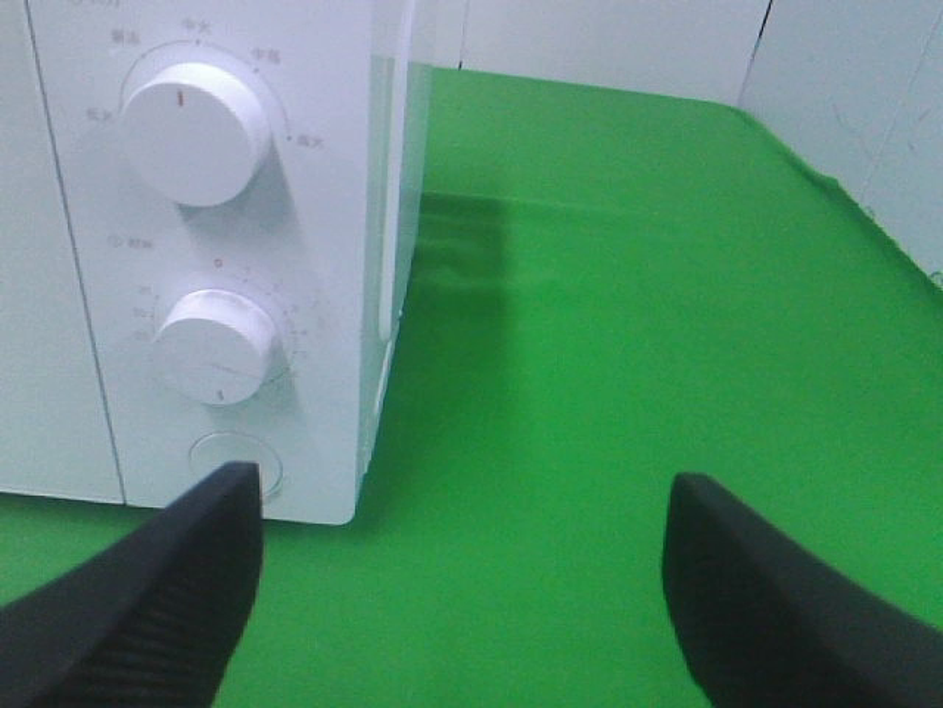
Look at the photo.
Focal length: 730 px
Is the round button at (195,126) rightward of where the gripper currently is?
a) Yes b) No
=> b
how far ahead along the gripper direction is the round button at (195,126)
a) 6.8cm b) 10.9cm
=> b
